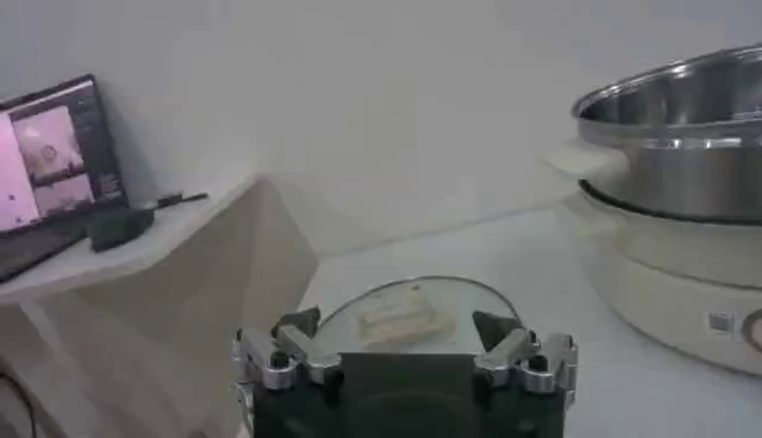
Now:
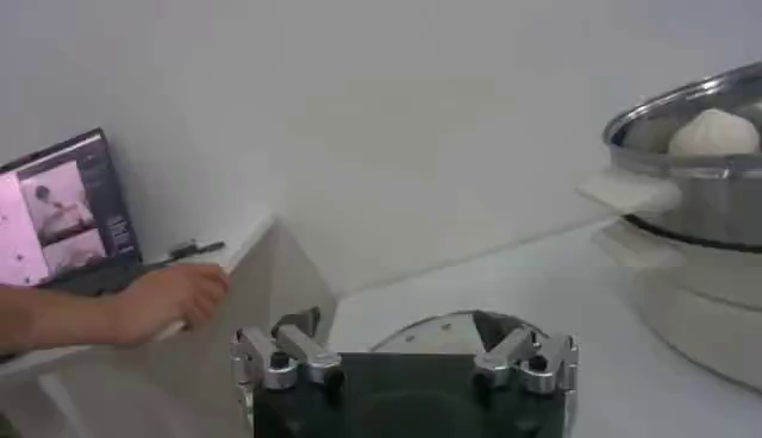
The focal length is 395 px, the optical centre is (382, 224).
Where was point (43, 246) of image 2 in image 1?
[34, 188]
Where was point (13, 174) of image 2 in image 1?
[6, 115]
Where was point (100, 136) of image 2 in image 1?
[92, 82]
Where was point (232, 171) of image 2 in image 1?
[222, 127]
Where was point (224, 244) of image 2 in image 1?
[207, 196]
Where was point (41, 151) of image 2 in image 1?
[34, 94]
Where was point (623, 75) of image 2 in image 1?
[611, 56]
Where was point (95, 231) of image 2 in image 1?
[84, 176]
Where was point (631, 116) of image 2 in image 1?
[603, 93]
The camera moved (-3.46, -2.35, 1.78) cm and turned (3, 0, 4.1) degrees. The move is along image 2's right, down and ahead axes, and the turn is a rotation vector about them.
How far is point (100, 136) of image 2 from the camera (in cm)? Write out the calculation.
Same point in image 1: (92, 82)
Lens distortion: small
Without the rotation = (92, 82) rotated by (-3, 0, -4.1) degrees = (88, 126)
Parallax in x = 88 - 100 = -12 px
Pixels from centre = 88 - 382 = -294 px
Depth = (focal length × move right - pixels from centre × move ahead) / parallax = (395 × (-3.46) - (-294) × 1.78) / (-12) = (-1366.7 - (-523.32)) / (-12) = -843.38 / (-12) = 70.3 cm
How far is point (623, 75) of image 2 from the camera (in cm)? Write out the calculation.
Same point in image 1: (611, 56)
Lens distortion: small
Without the rotation = (611, 56) rotated by (-3, 0, -4.1) degrees = (594, 64)
Parallax in x = 594 - 623 = -29 px
Pixels from centre = 594 - 382 = 212 px
Depth = (focal length × move right - pixels from centre × move ahead) / parallax = (395 × (-3.46) - 212 × 1.78) / (-29) = (-1366.7 - 377.36) / (-29) = -1744.06 / (-29) = 60.1 cm
